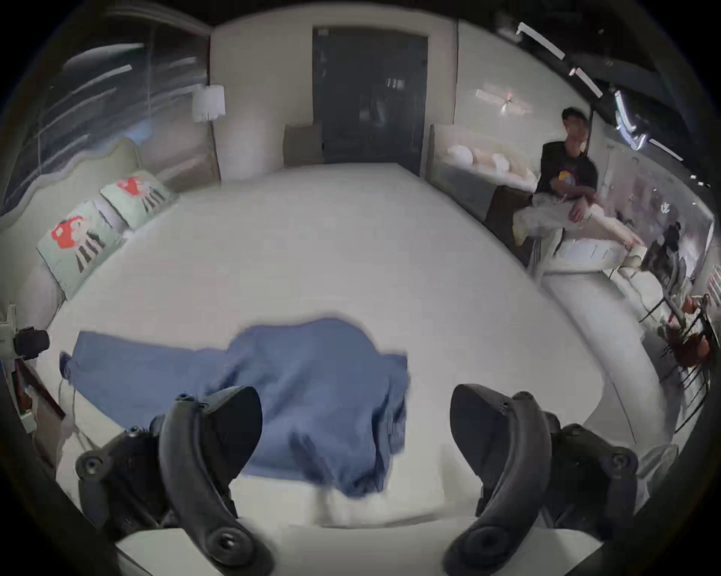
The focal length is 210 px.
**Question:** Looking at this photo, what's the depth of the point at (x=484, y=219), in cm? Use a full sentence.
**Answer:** The distance from the camera to the point at (x=484, y=219) is 159.2cm.

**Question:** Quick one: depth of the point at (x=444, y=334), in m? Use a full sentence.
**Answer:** The point at (x=444, y=334) has a depth from the camera of 0.263m.

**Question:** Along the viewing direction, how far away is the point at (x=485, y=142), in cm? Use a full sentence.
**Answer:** The distance from the camera to the point at (x=485, y=142) is 216.6cm.

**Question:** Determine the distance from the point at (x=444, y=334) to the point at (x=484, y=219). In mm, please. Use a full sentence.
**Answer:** In the real scene, the point at (x=444, y=334) and the point at (x=484, y=219) are separated by 1775mm, point to point.

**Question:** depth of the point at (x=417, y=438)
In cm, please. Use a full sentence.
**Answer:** From the lens, the point at (x=417, y=438) is about 16.9cm away.

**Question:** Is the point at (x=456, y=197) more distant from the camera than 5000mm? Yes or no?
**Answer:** no

